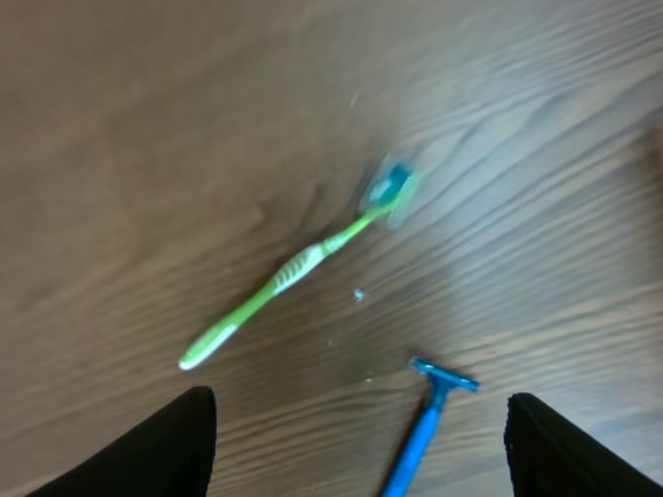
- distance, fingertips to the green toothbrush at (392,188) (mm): 187
